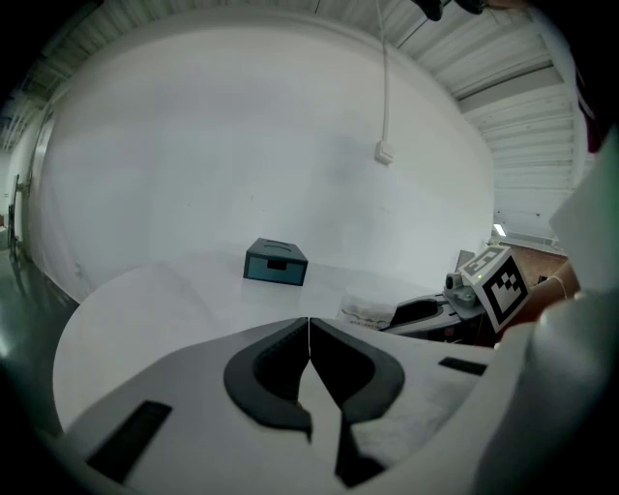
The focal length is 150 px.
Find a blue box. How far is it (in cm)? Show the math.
Position in the image: (276, 262)
Endpoints: (246, 257), (306, 266)
Apparent size = √((306 - 246)² + (266 - 257)²) = 61 px
Actual size ≈ 14.6 cm
Depth = focal length · actual size / apparent size = 150 · 14.6 / 61 = 35.9 cm
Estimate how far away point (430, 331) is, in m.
0.114
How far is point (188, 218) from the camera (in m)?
0.477
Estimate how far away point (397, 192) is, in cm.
65.0
